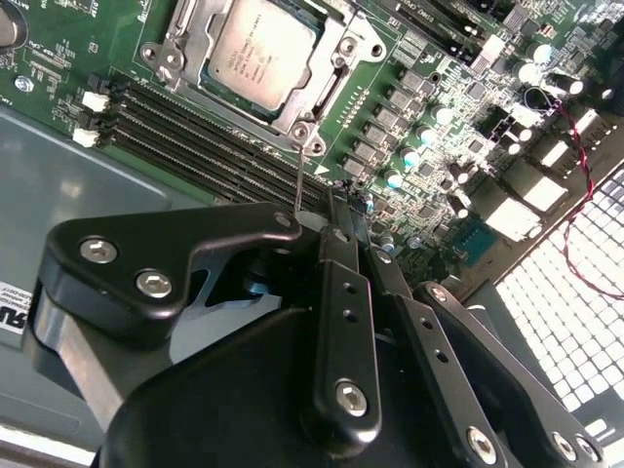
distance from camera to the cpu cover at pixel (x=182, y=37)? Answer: It's roughly 0.178 m from the lens.
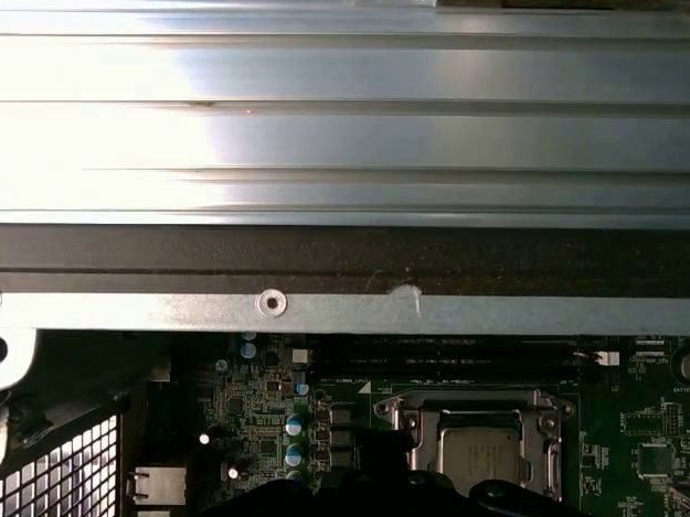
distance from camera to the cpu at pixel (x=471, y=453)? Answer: It's roughly 0.211 m from the lens.
